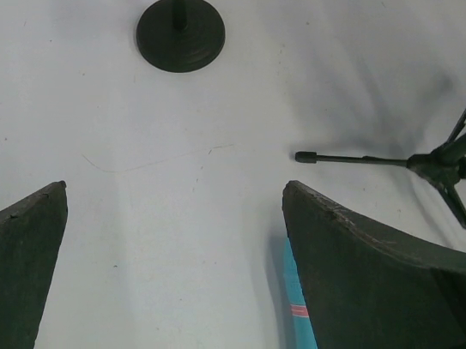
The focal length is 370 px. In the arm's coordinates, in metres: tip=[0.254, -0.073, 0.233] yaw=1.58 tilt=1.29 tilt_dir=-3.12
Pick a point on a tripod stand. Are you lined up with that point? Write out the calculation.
Tripod stand: pixel (444, 166)
Where the gripper would land if lowered vertically: (189, 259)
Error right in the picture ≈ 0.226 m
Error up in the picture ≈ 0.068 m
Picture right, in the arm's axes = (cos(yaw), sin(yaw)) = (cos(1.58), sin(1.58)) = (-0.009, 1.000)
Picture up, in the arm's axes = (-sin(yaw), cos(yaw)) = (-1.000, -0.009)
Move = error right · picture right + error up · picture up = 0.226 · (-0.009, 1.000) + 0.068 · (-1.000, -0.009) = (-0.070, 0.225) m
Target = tip + move = (0.254, -0.073) + (-0.070, 0.225) = (0.184, 0.152) m
Distance to move = √((-0.070)² + 0.225²) = 0.236 m
Lined up (within 0.02 m)? 0.236 ≥ 0.02, so no
